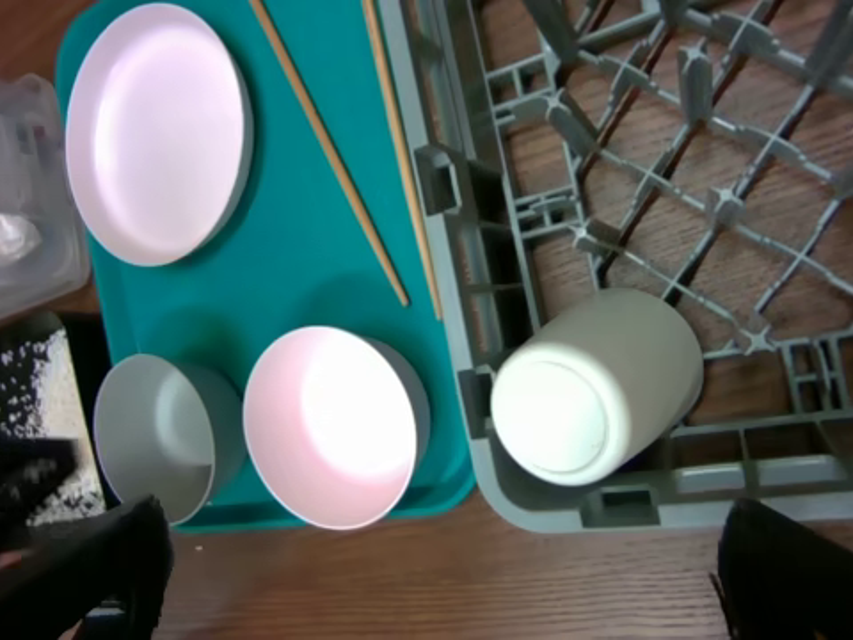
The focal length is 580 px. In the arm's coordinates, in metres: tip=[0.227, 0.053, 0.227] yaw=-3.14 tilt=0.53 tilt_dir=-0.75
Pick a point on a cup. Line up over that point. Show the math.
Cup: pixel (601, 384)
Going straight down, the gripper lands at: (577, 392)
Error right in the image ≈ 0.008 m
Error up in the image ≈ 0.004 m
Image right, in the arm's axes = (cos(yaw), sin(yaw)) = (cos(-3.14), sin(-3.14)) = (-1.000, -0.002)
Image up, in the arm's axes = (-sin(yaw), cos(yaw)) = (0.002, -1.000)
Move = error right * image right + error up * image up = 0.008 * (-1.000, -0.002) + 0.004 * (0.002, -1.000) = (-0.008, -0.004) m
New position = tip + move = (0.227, 0.053) + (-0.008, -0.004) = (0.219, 0.049) m
Length of the move = sqrt((-0.008)^2 + (-0.004)^2) = 0.009 m
Lined up already (within 0.02 m)? 0.009 < 0.02, so yes
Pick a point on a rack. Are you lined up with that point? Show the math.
Rack: pixel (768, 479)
Going straight down, the gripper lands at: (577, 392)
Error right in the image ≈ 0.066 m
Error up in the image ≈ -0.034 m
Image right, in the arm's axes = (cos(yaw), sin(yaw)) = (cos(-3.14), sin(-3.14)) = (-1.000, -0.002)
Image up, in the arm's axes = (-sin(yaw), cos(yaw)) = (0.002, -1.000)
Move = error right * image right + error up * image up = 0.066 * (-1.000, -0.002) + (-0.034) * (0.002, -1.000) = (-0.066, 0.034) m
New position = tip + move = (0.227, 0.053) + (-0.066, 0.034) = (0.161, 0.087) m
Length of the move = sqrt((-0.066)^2 + 0.034^2) = 0.074 m
Lined up (within 0.02 m)? 0.074 >= 0.02, so no
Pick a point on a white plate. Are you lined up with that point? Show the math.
White plate: pixel (157, 132)
Going straight down, the gripper lands at: (577, 392)
Error right in the image ≈ -0.339 m
Error up in the image ≈ 0.148 m
Image right, in the arm's axes = (cos(yaw), sin(yaw)) = (cos(-3.14), sin(-3.14)) = (-1.000, -0.002)
Image up, in the arm's axes = (-sin(yaw), cos(yaw)) = (0.002, -1.000)
Move = error right * image right + error up * image up = -0.339 * (-1.000, -0.002) + 0.148 * (0.002, -1.000) = (0.339, -0.147) m
New position = tip + move = (0.227, 0.053) + (0.339, -0.147) = (0.566, -0.094) m
Length of the move = sqrt(0.339^2 + (-0.147)^2) = 0.369 m
Lined up (within 0.02 m)? 0.369 >= 0.02, so no
